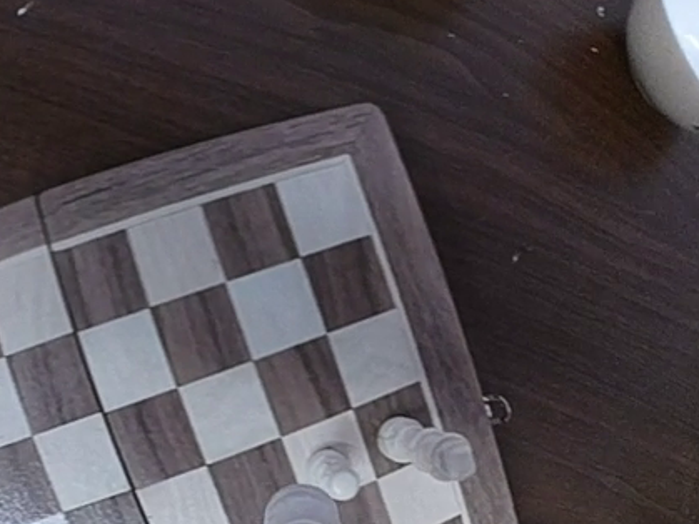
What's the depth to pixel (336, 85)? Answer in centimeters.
25.7
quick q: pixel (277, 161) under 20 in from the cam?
Yes
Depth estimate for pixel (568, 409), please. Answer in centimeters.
27.0
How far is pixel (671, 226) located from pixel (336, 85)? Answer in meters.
0.220
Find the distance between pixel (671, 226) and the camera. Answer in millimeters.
312
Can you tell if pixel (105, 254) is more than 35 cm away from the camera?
No
